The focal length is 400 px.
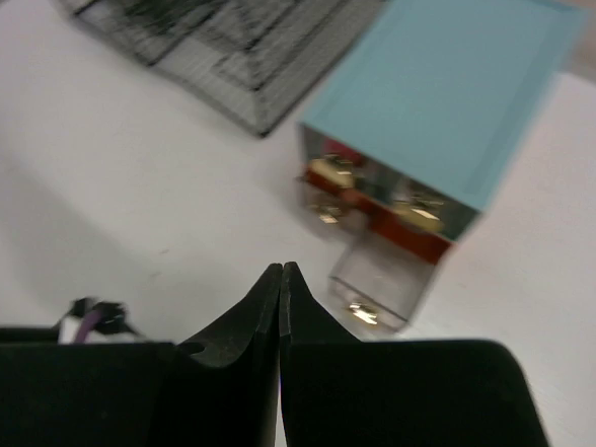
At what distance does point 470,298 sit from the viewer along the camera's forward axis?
409 millimetres

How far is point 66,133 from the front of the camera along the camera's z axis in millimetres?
531

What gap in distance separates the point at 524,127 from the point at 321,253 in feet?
0.744

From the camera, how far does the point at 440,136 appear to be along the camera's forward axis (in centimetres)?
31.8

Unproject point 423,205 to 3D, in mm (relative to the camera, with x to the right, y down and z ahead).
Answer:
(101, -15, 324)

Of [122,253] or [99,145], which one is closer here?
[122,253]

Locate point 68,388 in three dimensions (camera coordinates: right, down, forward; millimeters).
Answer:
(-18, 13, 32)

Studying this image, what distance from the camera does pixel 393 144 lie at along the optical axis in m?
0.318

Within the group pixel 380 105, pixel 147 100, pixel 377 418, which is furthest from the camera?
pixel 147 100

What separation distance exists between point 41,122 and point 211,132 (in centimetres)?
24.3

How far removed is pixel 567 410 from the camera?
1.195ft

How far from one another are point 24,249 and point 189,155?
0.729ft

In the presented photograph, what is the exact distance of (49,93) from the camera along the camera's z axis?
56.1cm

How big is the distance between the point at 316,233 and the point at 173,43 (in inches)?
14.36

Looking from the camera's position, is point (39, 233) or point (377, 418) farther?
point (39, 233)

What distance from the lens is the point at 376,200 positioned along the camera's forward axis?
36.9 cm

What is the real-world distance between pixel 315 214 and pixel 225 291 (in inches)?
5.18

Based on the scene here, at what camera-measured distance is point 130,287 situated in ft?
1.449

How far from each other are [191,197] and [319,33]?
298mm

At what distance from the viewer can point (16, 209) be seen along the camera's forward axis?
1.612ft

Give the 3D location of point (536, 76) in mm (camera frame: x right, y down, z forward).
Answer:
(199, -123, 329)

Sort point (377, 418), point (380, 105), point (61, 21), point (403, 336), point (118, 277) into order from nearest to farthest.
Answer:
point (377, 418) → point (380, 105) → point (403, 336) → point (118, 277) → point (61, 21)
